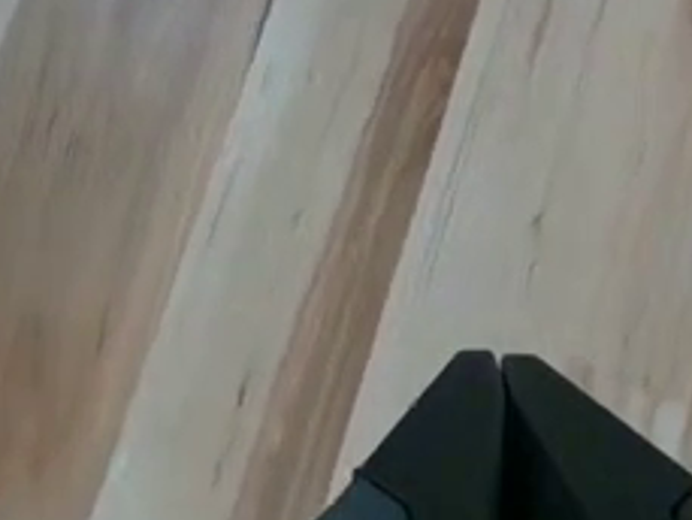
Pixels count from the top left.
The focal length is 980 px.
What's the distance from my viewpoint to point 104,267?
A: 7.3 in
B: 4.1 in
A

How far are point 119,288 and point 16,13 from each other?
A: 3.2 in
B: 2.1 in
B

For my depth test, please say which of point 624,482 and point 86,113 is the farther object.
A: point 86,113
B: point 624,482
A

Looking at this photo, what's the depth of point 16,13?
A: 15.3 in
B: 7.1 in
B

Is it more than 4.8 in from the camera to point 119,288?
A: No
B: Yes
B

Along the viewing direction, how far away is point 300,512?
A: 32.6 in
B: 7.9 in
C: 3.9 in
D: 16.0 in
B

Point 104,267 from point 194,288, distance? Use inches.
0.7 in

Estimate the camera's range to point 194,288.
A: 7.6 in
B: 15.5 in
A

